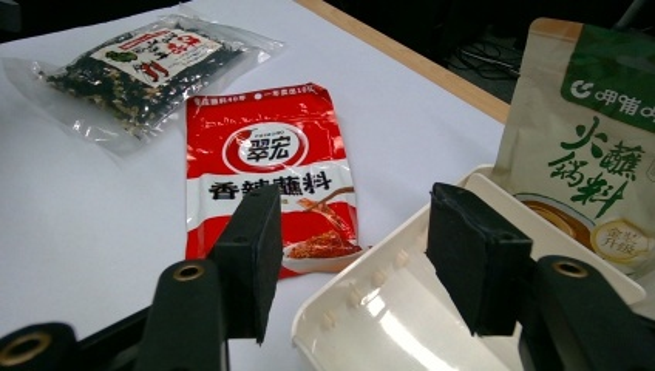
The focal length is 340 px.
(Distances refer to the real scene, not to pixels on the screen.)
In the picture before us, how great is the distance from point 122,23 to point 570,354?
2.055 ft

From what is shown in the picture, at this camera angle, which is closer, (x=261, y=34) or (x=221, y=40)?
(x=221, y=40)

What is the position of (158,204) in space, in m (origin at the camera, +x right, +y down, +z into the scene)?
(-0.152, 0.017, 0.302)

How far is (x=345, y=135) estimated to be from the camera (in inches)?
14.74

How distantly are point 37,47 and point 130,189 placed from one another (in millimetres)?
310

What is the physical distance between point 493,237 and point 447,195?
22 millimetres

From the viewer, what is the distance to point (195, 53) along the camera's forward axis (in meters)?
0.427

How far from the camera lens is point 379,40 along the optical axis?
54.2 cm

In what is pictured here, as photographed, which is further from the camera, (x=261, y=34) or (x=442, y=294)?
(x=261, y=34)

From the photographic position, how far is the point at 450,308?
0.252 m

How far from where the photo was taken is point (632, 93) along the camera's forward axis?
7.31 inches

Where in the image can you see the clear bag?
(147, 65)

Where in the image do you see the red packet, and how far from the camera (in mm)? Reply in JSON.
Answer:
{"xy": [269, 169], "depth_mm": 329}

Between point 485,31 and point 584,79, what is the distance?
215.8cm

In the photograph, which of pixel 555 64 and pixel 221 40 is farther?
pixel 221 40

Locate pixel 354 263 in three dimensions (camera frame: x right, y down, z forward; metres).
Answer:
(0.018, 0.050, 0.216)

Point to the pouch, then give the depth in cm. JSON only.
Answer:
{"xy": [586, 146], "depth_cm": 22.0}

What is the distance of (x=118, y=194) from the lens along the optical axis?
306mm

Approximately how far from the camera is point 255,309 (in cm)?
7.2

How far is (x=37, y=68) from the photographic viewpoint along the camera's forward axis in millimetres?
383
